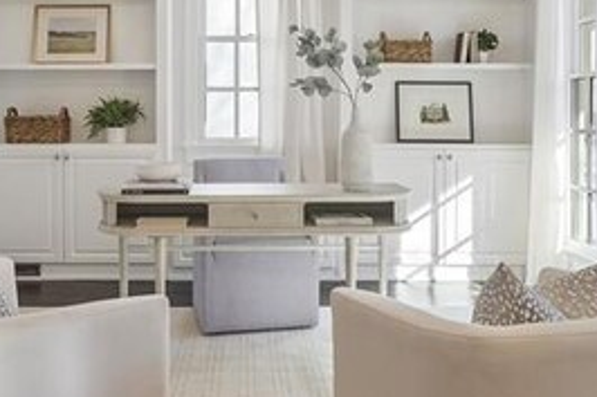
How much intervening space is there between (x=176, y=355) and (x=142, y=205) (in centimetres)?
73

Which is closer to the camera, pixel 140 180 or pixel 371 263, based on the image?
pixel 140 180

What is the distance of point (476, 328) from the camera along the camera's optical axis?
1492 mm

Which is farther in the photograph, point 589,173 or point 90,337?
point 589,173

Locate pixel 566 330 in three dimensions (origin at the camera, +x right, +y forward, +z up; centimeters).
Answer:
(48, 148, -24)

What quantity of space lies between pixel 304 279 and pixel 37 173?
2011 millimetres

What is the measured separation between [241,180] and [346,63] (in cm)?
137

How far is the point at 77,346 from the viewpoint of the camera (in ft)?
5.37

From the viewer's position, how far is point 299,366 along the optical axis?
340 centimetres

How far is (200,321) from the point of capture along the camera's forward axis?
152 inches

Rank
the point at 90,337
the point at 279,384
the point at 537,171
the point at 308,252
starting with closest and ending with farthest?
the point at 90,337 → the point at 279,384 → the point at 308,252 → the point at 537,171

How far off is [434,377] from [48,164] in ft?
12.7

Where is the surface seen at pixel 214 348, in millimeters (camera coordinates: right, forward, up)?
(-388, 3606, -676)

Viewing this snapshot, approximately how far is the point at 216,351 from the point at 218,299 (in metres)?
0.28

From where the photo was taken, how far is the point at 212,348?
142 inches

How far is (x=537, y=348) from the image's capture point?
1.45 meters

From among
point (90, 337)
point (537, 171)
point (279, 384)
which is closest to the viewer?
point (90, 337)

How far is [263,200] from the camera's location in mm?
3209

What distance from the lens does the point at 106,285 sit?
488 cm

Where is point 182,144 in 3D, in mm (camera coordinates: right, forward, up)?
(-785, 5262, 366)

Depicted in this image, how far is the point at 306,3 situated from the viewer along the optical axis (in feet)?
16.8

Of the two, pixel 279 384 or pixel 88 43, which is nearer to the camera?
pixel 279 384

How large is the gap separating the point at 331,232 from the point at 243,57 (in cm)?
235
